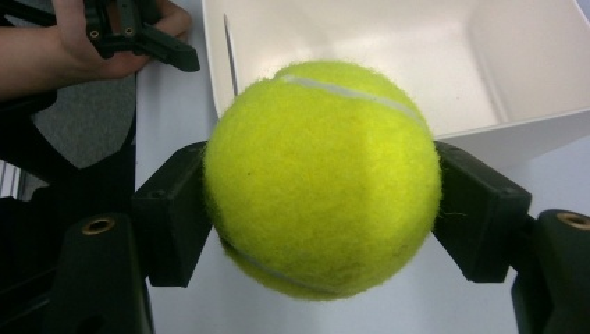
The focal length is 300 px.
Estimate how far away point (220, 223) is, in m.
0.08
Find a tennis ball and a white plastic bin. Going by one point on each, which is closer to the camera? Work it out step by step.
Tennis ball: at (322, 171), depth ≈ 6.8 cm
White plastic bin: at (486, 59), depth ≈ 29.4 cm
Comparison: 6.8 < 29.4
Closer to the camera: tennis ball
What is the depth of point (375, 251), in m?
0.07
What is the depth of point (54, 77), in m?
0.29
